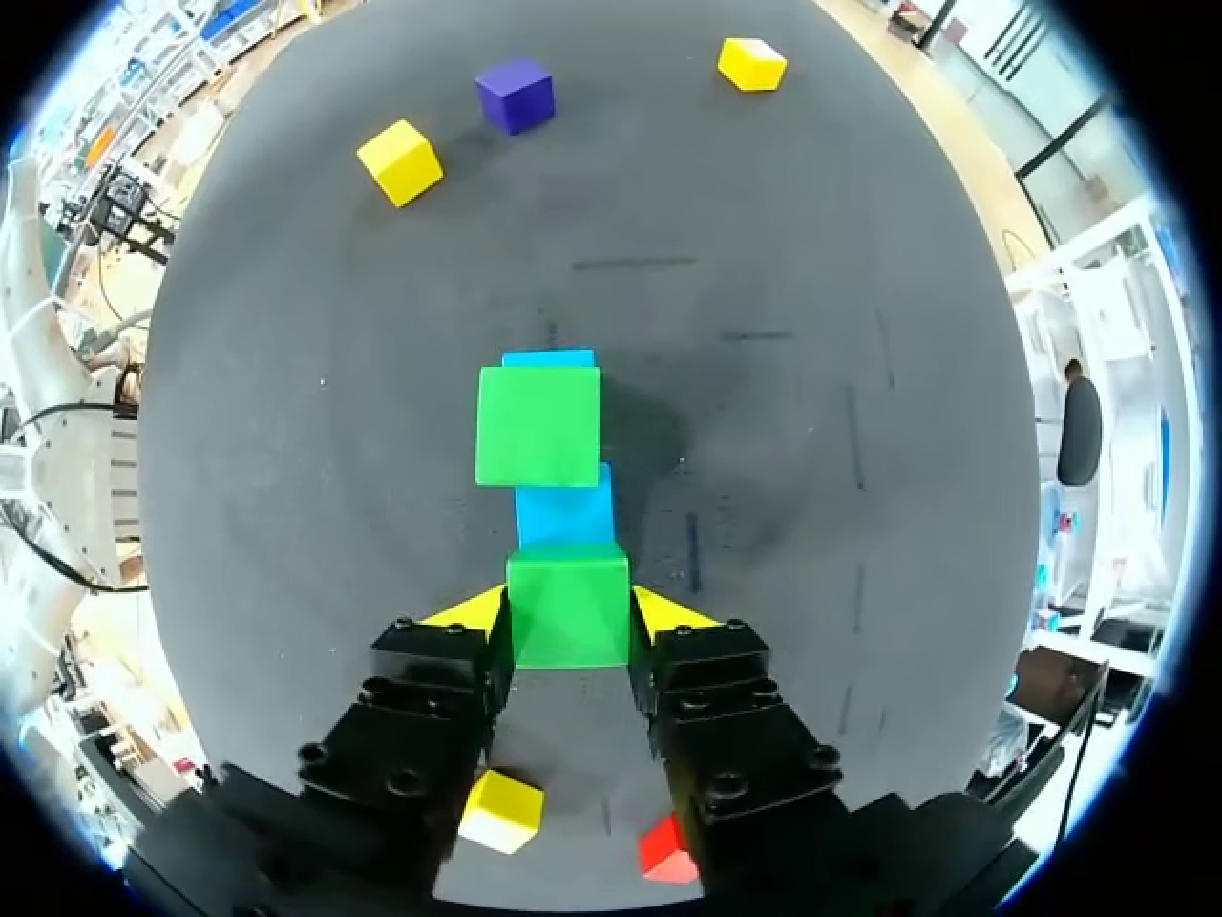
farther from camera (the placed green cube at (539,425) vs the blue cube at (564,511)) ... The blue cube
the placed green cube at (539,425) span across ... 3.0 cm
